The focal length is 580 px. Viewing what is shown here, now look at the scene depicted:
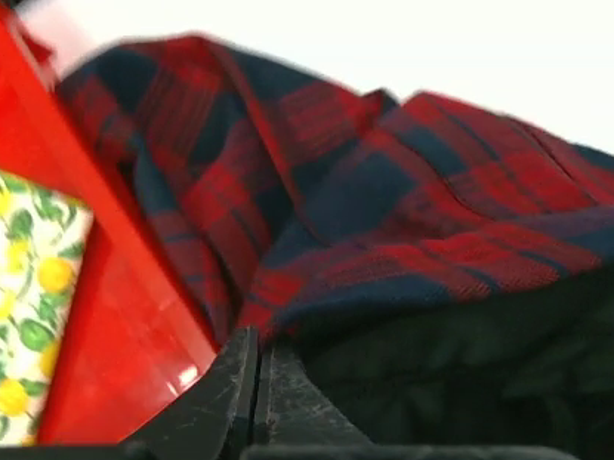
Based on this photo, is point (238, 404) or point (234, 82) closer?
point (238, 404)

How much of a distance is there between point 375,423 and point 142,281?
12.4 cm

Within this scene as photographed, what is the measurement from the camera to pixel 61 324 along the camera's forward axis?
330 mm

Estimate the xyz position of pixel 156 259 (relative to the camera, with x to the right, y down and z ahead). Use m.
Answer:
(-0.070, 0.014, 0.266)

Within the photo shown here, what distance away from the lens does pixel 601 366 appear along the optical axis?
272mm

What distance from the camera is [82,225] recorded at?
32.6cm

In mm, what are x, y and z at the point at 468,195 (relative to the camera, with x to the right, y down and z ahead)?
(73, -15, 267)

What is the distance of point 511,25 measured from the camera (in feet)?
1.020

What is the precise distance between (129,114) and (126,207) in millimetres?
57

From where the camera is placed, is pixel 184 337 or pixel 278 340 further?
pixel 184 337

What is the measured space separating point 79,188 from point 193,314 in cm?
8.2

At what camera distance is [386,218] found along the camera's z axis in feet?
0.871

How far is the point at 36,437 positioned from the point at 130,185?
0.174 metres

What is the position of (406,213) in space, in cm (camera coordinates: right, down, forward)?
(4.4, -0.7, 26.5)

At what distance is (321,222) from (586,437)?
0.166 meters

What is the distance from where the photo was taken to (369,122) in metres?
0.308

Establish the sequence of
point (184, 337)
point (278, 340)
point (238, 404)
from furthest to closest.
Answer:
point (184, 337) → point (278, 340) → point (238, 404)

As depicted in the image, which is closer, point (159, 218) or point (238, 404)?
point (238, 404)

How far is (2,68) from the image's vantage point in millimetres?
277

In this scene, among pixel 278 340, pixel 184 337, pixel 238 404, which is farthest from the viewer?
pixel 184 337

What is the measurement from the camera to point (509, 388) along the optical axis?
0.871ft

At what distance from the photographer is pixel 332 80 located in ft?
1.055

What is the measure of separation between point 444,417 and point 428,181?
10.8 centimetres
